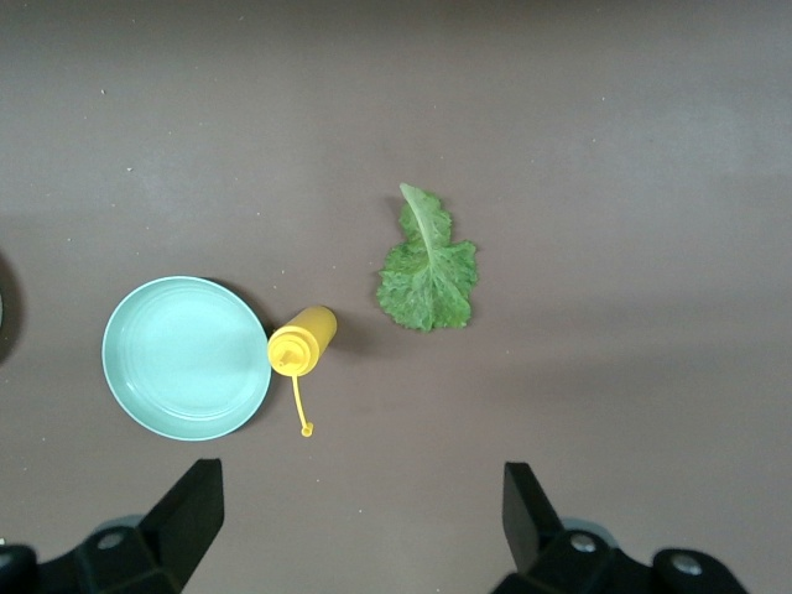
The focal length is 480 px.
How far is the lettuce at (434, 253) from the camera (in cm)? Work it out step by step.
Physical size ≈ 14.1 cm
Opposite edges: (416, 329), (445, 210)
Apparent size = sqrt((445 - 416)^2 + (329 - 210)^2) = 122 px
Depth = focal length * physical size / apparent size = 480 * 14.1 / 122 = 55.5 cm
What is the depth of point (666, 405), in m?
0.585
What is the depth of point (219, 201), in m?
0.553
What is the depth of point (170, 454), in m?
0.601
